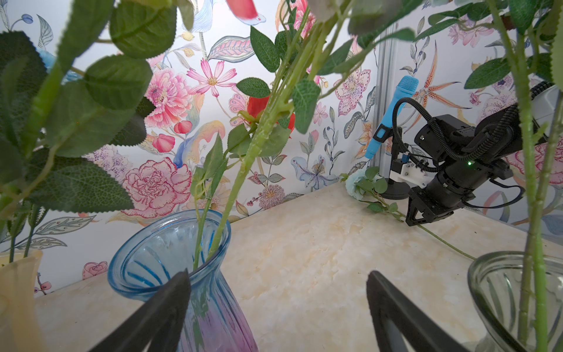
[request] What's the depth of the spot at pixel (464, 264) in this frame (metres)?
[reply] 0.377m or so.
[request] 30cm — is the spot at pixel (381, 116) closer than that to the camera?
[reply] No.
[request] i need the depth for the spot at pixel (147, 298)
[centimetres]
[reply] Estimated at 13.8cm.
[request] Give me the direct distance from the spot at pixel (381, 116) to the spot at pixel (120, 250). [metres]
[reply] Estimated: 0.801m.
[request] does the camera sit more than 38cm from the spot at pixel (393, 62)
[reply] Yes.
